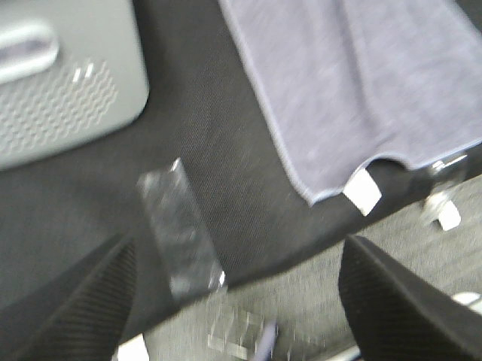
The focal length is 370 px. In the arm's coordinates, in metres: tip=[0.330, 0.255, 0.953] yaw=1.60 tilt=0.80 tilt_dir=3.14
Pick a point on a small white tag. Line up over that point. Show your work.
Small white tag: pixel (362, 191)
Where the gripper would land: (219, 331)
Error right in the picture ≈ 0.135 m
Error up in the picture ≈ 0.112 m
Picture right, in the arm's axes = (cos(yaw), sin(yaw)) = (cos(1.60), sin(1.60)) = (-0.029, 1.000)
Picture up, in the arm's axes = (-sin(yaw), cos(yaw)) = (-1.000, -0.029)
Move = error right × picture right + error up × picture up = 0.135 × (-0.029, 1.000) + 0.112 × (-1.000, -0.029) = (-0.116, 0.132) m
Goal = tip + move = (0.330, 0.255) + (-0.116, 0.132) = (0.214, 0.387) m
Length of the move = √((-0.116)² + 0.132²) = 0.176 m
Lined up before moving (within 0.02 m)? 0.176 ≥ 0.02, so no
